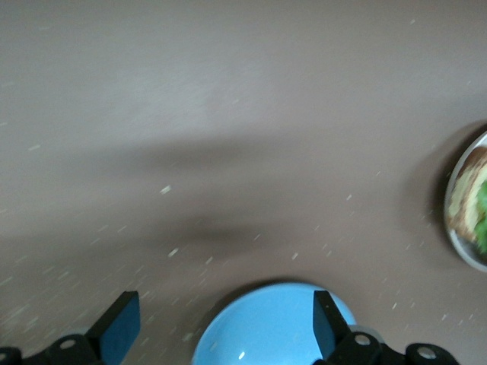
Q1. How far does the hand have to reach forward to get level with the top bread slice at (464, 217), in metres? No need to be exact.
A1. 0.16 m

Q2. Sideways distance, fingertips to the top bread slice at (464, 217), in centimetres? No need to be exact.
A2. right: 25 cm

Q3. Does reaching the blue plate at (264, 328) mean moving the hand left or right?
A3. right

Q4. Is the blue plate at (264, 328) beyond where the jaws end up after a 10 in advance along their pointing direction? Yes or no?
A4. no

